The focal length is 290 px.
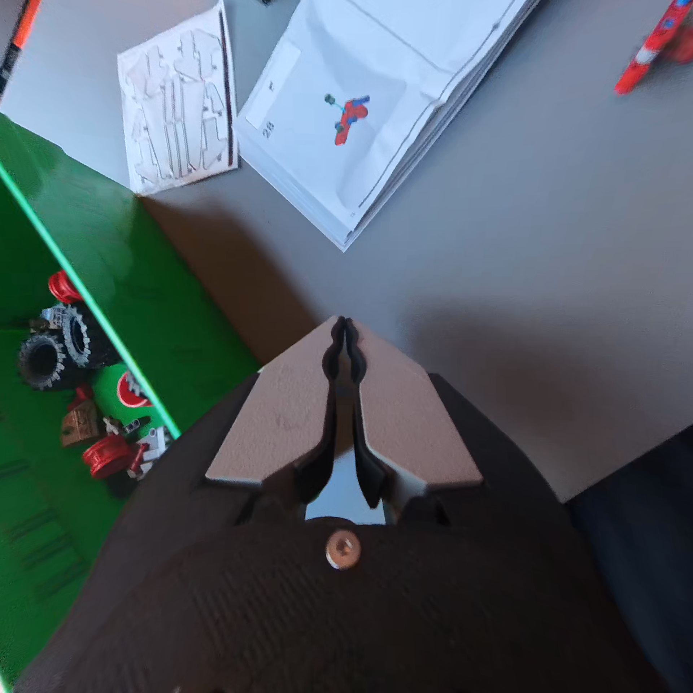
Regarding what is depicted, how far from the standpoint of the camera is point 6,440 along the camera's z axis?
0.226 m

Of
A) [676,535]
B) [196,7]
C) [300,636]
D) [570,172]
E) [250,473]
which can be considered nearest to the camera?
[300,636]

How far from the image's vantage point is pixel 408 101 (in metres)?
0.169

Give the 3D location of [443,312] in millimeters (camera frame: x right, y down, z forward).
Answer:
(60, -21, 182)

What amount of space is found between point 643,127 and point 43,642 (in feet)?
1.467

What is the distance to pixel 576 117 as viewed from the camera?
6.06 inches

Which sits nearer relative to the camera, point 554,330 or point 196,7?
point 554,330

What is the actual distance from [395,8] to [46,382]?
368 mm

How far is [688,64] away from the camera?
13.9 cm

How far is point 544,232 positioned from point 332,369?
146 millimetres

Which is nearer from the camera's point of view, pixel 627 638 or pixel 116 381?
pixel 627 638

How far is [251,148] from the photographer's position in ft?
0.695

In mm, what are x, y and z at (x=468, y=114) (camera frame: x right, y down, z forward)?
(71, -135, 169)

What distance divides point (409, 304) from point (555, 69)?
14.4 cm

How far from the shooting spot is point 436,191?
178mm

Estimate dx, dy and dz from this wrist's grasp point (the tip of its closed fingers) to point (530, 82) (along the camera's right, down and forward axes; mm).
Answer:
(101, -129, 7)

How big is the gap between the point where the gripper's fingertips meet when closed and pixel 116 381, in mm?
239

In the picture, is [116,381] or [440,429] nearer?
[440,429]

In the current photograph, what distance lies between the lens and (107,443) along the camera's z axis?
9.69 inches

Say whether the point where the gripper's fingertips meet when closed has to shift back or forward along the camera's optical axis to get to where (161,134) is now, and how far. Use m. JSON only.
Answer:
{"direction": "forward", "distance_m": 0.083}

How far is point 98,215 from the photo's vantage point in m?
0.178

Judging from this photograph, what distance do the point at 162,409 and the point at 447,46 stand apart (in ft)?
0.760

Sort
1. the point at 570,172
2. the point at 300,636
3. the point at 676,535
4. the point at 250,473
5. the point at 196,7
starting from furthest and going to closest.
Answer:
1. the point at 196,7
2. the point at 676,535
3. the point at 570,172
4. the point at 250,473
5. the point at 300,636

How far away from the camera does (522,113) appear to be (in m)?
0.161

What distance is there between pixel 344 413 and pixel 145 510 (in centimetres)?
15.3

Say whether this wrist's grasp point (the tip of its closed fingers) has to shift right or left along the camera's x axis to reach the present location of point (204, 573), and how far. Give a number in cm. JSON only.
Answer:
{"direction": "left", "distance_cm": 2.3}

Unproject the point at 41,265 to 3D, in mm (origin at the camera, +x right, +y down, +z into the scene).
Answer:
(-258, -69, 246)
